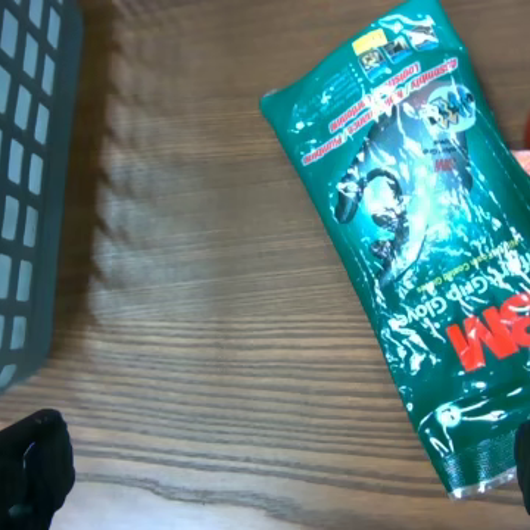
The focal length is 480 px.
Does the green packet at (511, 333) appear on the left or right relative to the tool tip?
right

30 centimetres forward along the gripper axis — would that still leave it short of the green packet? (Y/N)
N

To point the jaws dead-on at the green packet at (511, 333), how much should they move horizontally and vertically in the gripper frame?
12.0 centimetres right, 8.2 centimetres down

